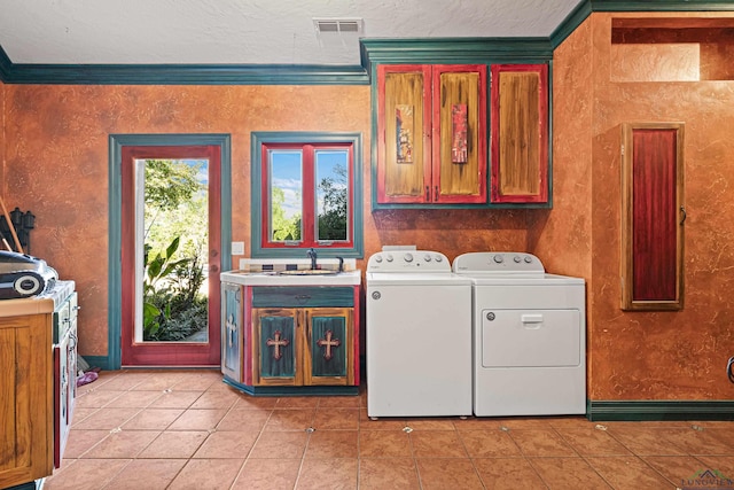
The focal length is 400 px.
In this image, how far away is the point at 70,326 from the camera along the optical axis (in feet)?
7.14

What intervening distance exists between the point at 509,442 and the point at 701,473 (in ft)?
2.84

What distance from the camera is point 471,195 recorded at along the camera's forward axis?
304 centimetres

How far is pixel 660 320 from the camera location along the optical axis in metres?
2.49

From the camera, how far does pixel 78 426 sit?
7.97 feet

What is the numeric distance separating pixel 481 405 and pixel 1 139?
170 inches

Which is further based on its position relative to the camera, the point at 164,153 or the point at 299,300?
the point at 164,153

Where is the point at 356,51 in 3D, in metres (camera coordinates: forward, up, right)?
(3.16, 1.52, -0.09)

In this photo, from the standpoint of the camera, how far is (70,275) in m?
3.45

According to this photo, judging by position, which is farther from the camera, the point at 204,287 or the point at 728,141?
the point at 204,287

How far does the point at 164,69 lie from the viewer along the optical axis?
3.39 metres

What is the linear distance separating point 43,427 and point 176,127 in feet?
8.35

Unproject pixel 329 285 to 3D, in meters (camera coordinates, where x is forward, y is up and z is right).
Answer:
(2.88, -0.29, -0.27)

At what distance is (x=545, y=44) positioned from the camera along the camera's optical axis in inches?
118

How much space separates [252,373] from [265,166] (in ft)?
5.64

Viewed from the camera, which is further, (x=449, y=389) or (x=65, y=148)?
(x=65, y=148)

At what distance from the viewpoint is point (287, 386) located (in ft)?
9.43

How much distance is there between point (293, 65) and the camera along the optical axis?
3.39 metres

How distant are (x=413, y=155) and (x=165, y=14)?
1.94 meters

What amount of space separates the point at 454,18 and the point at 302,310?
90.0 inches

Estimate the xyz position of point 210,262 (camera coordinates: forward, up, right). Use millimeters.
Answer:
(3506, -150, -1365)
